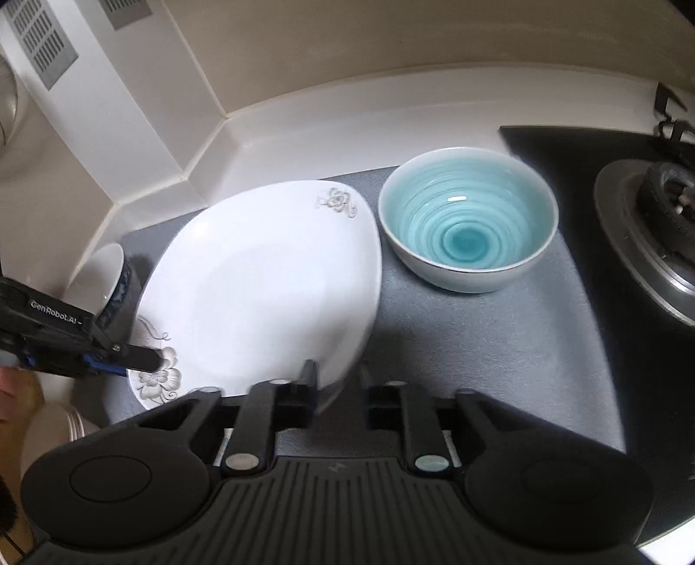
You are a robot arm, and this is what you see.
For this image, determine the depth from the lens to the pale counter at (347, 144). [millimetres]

It's 358 mm away.

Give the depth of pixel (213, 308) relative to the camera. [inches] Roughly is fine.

Around 10 in.

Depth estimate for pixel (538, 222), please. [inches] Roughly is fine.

Estimated at 7 in.

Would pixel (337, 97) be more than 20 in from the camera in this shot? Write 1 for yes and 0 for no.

0

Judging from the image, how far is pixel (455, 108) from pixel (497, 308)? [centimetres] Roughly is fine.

Around 29 cm.

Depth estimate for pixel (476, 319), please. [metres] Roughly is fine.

The depth is 0.20 m.

